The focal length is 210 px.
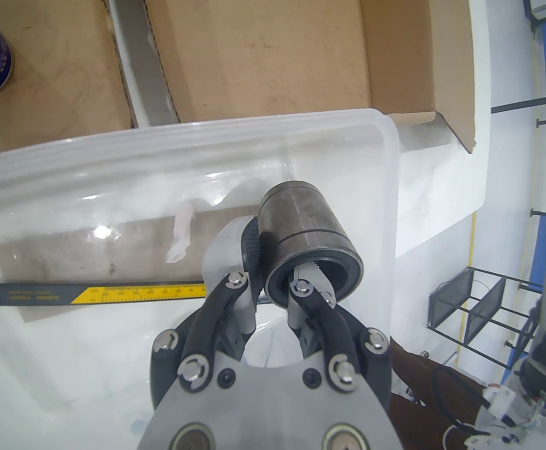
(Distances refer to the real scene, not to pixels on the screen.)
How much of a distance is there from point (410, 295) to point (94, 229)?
6.600 ft

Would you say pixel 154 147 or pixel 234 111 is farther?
pixel 234 111

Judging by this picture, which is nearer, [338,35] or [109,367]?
[109,367]

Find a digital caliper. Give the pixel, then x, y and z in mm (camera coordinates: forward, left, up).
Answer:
[107, 293], at (146, 121, -44)

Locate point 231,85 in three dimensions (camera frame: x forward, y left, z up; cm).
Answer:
(15.8, 3.0, 11.8)

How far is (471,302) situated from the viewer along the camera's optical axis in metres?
2.10

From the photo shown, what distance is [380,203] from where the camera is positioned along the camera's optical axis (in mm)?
126

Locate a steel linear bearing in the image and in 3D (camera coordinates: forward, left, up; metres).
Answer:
(305, 229), at (0.108, -0.019, 0.002)

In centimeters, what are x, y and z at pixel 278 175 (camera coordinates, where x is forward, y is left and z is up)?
(19.3, -0.9, 5.6)

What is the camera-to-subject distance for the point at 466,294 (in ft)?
6.59

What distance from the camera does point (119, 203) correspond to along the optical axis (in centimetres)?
14.4

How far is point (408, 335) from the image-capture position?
1752 mm

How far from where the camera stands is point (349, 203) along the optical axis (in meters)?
0.24

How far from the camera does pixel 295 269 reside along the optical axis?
10.4 centimetres

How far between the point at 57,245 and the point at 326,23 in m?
0.29

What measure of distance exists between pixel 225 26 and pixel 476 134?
45.0 centimetres

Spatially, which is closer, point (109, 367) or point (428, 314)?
point (109, 367)

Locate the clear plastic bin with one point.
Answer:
[386, 139]

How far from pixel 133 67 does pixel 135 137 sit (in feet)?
0.38

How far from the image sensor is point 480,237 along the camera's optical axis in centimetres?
196.5
